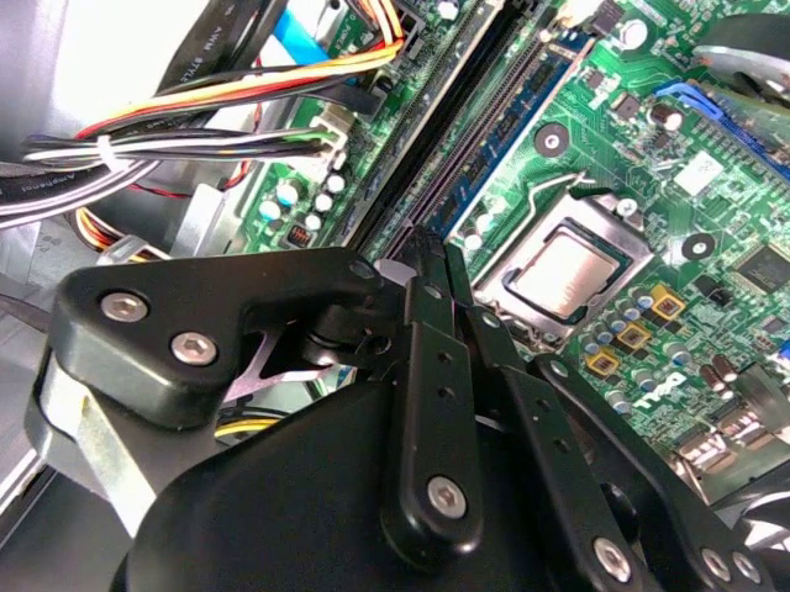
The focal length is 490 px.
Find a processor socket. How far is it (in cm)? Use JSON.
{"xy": [552, 280], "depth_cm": 19.4}
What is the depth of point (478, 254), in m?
0.194
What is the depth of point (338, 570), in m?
0.058
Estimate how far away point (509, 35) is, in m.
0.150
